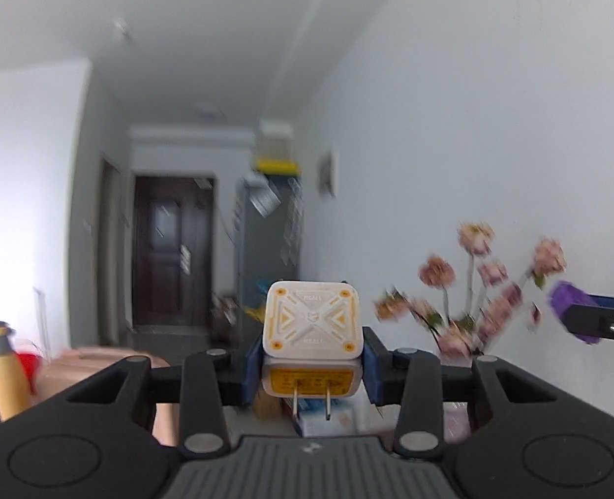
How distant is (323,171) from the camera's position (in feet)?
8.770

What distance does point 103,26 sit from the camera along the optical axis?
1935mm

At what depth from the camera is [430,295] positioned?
134.5cm

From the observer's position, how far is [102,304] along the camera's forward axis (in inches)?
149.26

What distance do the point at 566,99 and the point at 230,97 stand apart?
10.817 ft

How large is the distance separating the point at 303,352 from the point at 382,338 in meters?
1.714

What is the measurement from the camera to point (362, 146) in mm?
2013

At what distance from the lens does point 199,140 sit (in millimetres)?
4476

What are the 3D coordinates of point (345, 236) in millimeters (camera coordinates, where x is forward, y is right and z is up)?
(2270, 235, 78)

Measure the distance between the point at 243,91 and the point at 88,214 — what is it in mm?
1876

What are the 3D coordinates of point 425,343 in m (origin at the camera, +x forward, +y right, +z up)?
(1.385, 0.471, -0.378)

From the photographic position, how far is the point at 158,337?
14.399 feet

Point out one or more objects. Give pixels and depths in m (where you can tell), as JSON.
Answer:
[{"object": "grey cabinet", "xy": [265, 252], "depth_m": 3.318}, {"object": "small box", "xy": [320, 420]}, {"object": "purple cap", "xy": [565, 295], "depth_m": 0.202}, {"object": "yellow thermos", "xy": [2, 370]}, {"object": "dark door", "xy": [171, 257], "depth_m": 4.712}]

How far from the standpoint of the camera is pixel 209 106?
367.8 cm

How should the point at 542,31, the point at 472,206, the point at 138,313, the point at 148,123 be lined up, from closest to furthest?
the point at 542,31 < the point at 472,206 < the point at 148,123 < the point at 138,313

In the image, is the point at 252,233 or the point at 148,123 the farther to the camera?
the point at 148,123

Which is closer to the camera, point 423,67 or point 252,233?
point 423,67

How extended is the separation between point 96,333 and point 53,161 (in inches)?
69.59
